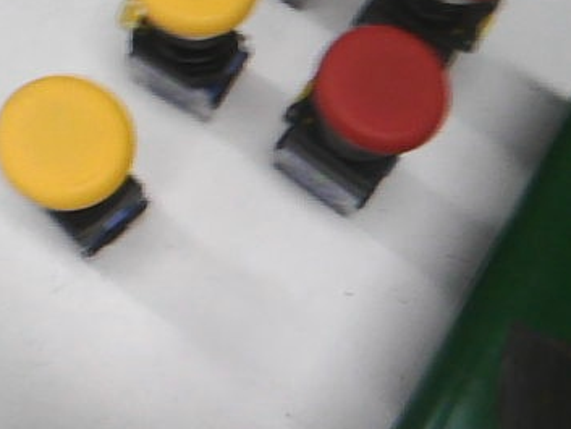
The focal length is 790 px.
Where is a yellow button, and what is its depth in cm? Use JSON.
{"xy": [65, 133], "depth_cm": 21.2}
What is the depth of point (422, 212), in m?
0.291
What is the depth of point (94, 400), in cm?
26.8
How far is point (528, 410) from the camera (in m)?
0.095
